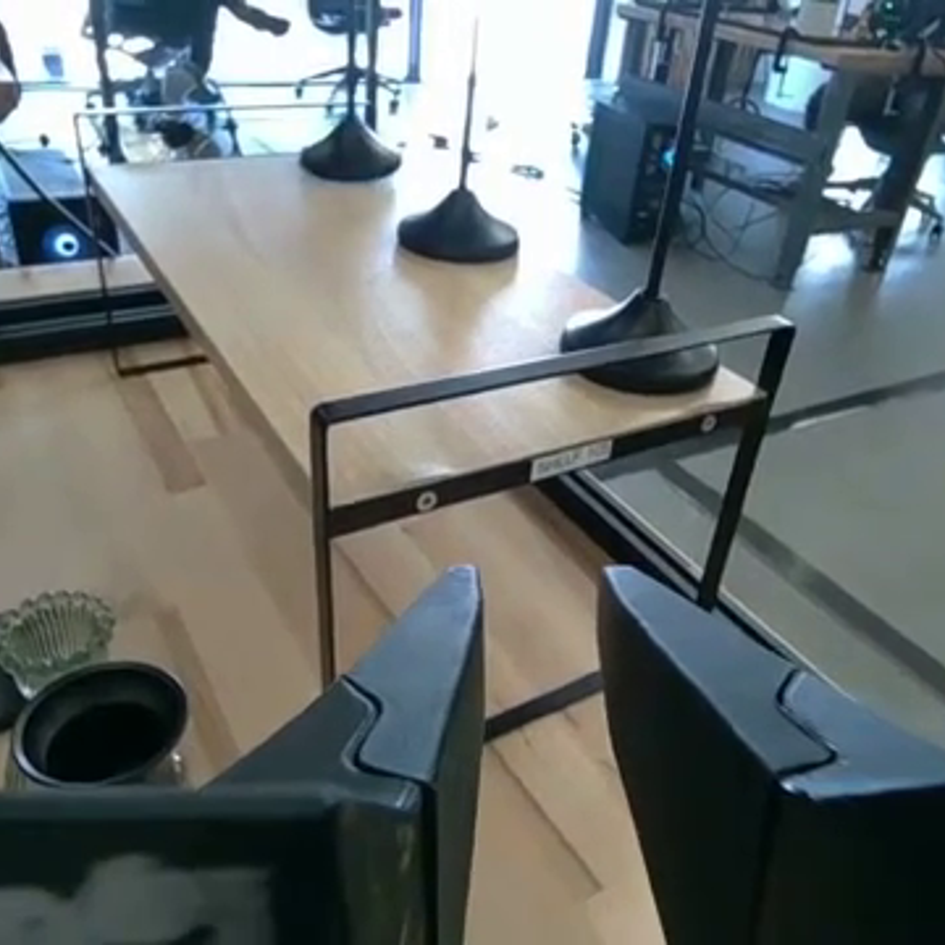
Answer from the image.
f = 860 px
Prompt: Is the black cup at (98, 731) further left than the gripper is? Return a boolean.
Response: True

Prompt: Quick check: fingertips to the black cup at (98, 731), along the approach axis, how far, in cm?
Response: Roughly 5.1 cm ahead of the tips.

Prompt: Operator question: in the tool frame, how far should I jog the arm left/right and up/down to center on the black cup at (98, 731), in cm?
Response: Move the gripper 8.9 cm left and 5.8 cm down.

